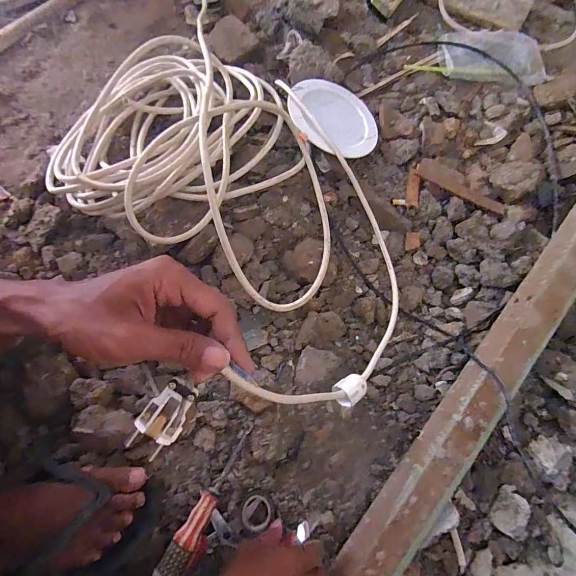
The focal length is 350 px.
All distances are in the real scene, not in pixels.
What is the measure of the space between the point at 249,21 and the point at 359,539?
0.972 m

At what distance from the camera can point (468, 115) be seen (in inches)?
28.26

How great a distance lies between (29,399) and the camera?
50.3 centimetres

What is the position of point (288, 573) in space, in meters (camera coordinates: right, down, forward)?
(0.000, 0.295, 0.366)

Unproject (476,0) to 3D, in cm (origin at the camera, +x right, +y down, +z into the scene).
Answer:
(42.0, -64.2, 78.8)

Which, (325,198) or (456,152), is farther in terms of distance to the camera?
(456,152)

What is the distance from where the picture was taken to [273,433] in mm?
500

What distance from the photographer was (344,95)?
0.684m

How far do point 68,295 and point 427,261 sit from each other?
56.7cm

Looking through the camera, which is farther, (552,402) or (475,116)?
(475,116)

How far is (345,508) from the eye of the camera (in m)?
0.492

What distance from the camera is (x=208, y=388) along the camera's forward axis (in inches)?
20.55

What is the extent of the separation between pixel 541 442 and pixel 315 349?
0.351 meters

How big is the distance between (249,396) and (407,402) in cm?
24.2

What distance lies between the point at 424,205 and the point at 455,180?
85 millimetres

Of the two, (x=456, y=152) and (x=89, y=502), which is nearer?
(x=89, y=502)

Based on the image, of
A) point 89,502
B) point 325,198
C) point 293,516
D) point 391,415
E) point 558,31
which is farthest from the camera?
point 558,31

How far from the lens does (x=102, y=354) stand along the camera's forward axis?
0.694 ft

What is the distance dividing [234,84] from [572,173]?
0.685 meters

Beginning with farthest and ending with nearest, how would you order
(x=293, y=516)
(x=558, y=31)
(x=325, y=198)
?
1. (x=558, y=31)
2. (x=325, y=198)
3. (x=293, y=516)

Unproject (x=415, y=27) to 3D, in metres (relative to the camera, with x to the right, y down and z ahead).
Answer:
(0.280, -0.571, 0.775)

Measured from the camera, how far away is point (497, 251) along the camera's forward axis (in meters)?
0.615

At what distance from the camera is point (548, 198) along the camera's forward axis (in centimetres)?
66.8
